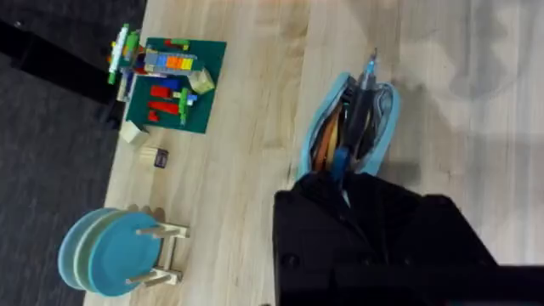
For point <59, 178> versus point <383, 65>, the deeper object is point <59, 178>.
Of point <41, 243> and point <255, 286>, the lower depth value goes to point <255, 286>.
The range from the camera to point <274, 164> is 18.3 inches.
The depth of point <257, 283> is 17.3 inches.
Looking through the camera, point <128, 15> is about 67.0 inches away.
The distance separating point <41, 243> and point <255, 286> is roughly 66.8 inches.
